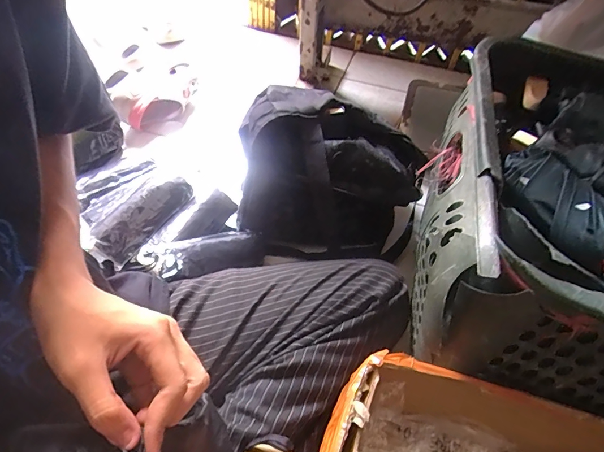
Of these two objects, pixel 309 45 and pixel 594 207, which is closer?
pixel 594 207

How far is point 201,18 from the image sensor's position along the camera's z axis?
1437mm

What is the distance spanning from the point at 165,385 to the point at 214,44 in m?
1.499

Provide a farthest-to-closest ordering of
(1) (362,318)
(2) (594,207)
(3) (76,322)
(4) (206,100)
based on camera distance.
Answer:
(4) (206,100) > (1) (362,318) > (2) (594,207) > (3) (76,322)

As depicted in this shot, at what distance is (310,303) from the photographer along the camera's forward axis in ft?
1.509

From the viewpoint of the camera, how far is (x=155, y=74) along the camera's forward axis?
5.502 ft

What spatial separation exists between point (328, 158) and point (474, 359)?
30.5 cm

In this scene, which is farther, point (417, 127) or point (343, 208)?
point (417, 127)

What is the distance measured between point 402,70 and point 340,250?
625 millimetres

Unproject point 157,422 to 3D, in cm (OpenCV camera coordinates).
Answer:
(-8.9, 12.1, 23.5)

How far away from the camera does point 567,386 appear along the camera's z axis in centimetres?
35.1

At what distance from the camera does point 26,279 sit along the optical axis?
0.254 meters

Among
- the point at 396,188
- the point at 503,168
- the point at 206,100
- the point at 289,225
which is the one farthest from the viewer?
the point at 206,100

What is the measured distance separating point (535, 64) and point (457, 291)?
0.334 m

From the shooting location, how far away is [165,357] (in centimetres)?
24.6

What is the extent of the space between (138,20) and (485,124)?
1.708m

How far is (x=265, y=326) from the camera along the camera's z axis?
44.8cm

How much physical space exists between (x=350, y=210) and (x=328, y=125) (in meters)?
0.131

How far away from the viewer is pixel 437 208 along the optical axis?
1.241 ft

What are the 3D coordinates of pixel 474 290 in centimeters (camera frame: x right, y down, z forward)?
(15.0, 5.6, 33.3)

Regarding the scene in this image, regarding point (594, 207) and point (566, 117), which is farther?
point (566, 117)

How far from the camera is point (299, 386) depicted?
0.408 metres

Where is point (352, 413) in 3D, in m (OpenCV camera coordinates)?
(0.043, 0.161, 0.329)
